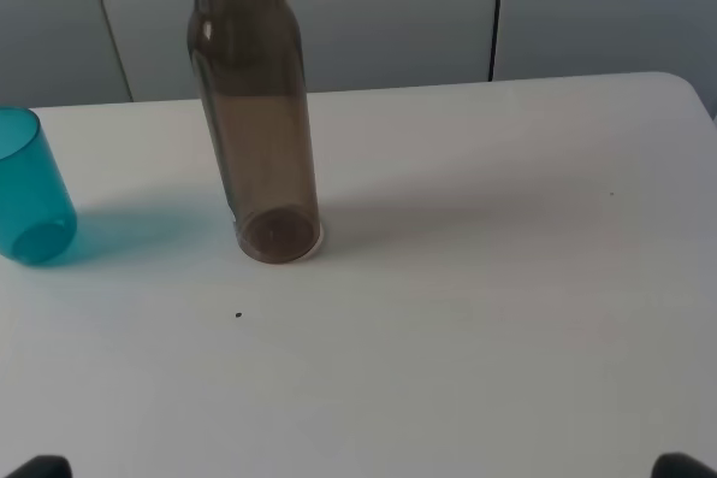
Q1. For the bottle, what's the left/right correction for the gripper? [centimetres] No need to be exact. Return JSON. Count right as positive.
A1. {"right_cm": -4}

Q2. Side offset from my fingertips to the teal cup? [centimetres] No need to be exact. Return JSON. Positive means right.
A2. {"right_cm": -21}

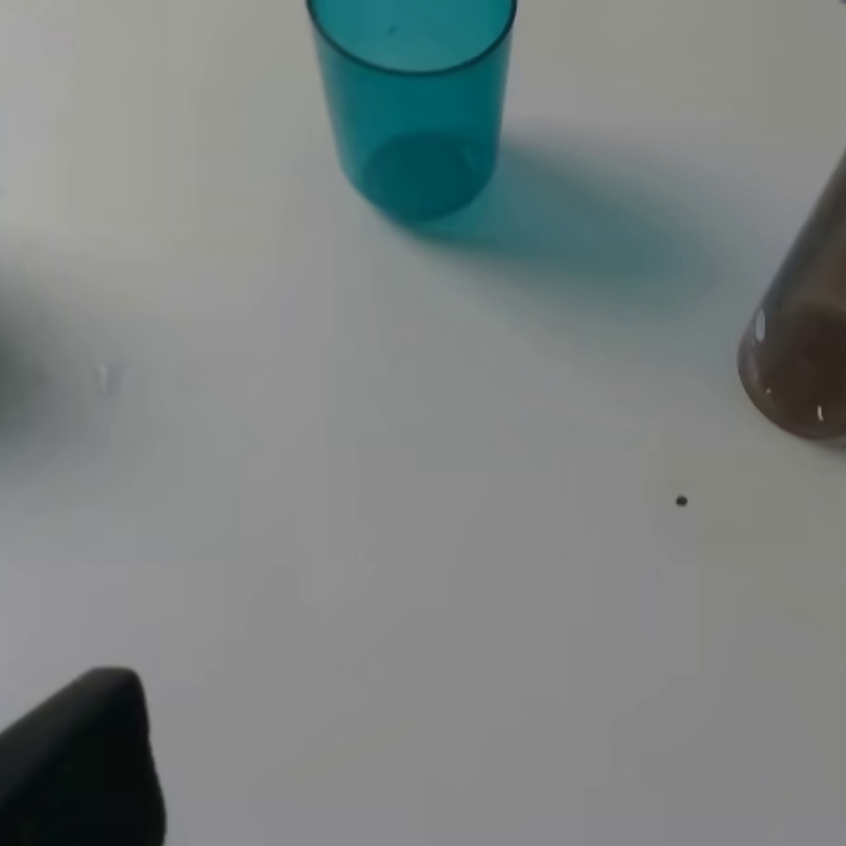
Q3. For the teal cup, what's the left/right correction for the gripper? [centimetres] No need to be exact. Return JSON. Use signs: + is right.
A3. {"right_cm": -3}

